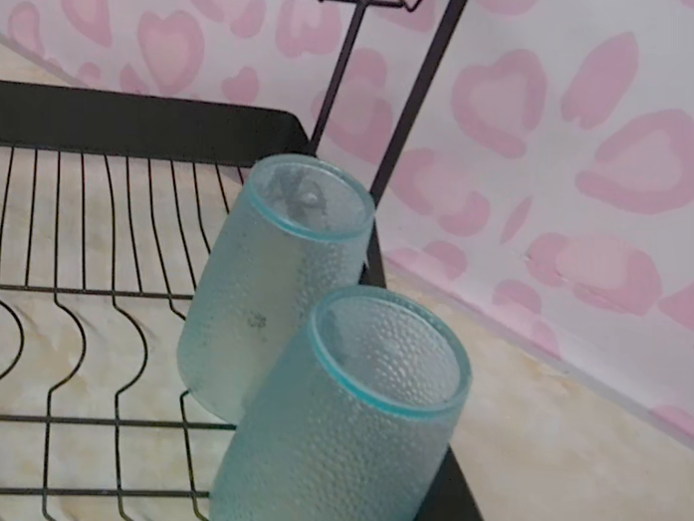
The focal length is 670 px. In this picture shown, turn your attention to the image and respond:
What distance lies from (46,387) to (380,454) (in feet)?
0.589

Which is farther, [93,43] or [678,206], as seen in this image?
[93,43]

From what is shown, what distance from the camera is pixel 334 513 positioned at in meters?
0.256

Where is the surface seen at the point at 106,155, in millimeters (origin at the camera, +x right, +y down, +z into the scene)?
(-183, -76, 491)

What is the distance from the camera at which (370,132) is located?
0.545 meters

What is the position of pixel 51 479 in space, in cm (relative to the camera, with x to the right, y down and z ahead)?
(-13.5, 9.7, 28.7)

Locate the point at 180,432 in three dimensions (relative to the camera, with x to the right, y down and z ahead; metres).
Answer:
(-0.084, 0.083, 0.334)

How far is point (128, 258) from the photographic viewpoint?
418 millimetres

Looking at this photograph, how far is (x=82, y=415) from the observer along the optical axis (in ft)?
1.042

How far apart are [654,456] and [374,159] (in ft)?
0.814

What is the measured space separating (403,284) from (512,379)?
3.63 inches

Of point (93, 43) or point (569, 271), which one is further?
point (93, 43)

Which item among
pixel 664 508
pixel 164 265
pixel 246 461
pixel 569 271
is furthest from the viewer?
pixel 569 271

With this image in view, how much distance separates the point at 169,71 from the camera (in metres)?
0.592

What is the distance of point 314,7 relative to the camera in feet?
1.714

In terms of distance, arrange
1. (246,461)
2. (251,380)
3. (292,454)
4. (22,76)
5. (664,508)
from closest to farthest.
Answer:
(292,454) → (246,461) → (251,380) → (664,508) → (22,76)

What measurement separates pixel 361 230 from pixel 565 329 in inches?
11.10

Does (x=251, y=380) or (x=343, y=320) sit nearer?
(x=343, y=320)

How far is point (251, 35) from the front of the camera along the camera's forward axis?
549 millimetres

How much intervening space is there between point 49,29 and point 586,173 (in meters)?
0.485

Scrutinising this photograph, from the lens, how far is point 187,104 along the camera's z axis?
1.604ft

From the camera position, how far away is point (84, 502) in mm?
286

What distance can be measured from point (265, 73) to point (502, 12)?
0.174 meters
